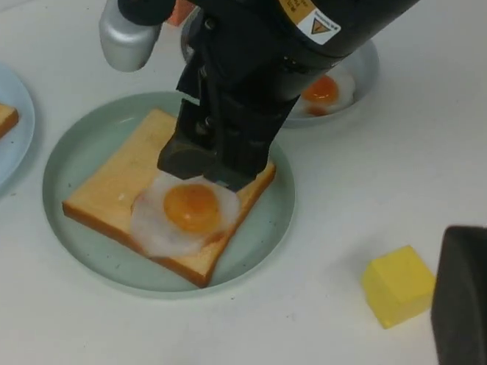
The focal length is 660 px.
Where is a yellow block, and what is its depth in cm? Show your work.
Pixel: (397, 285)
Edge pixels: (384, 255), (414, 316)
Size in the image = √((414 - 384)² + (316 - 255)²) = 68 px
Actual size ≈ 4.4 cm
Depth = focal length × actual size / size in the image = 660 × 4.4 / 68 = 42.7 cm
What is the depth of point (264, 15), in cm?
31.2
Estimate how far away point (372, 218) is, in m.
0.507
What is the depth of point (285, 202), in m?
0.497
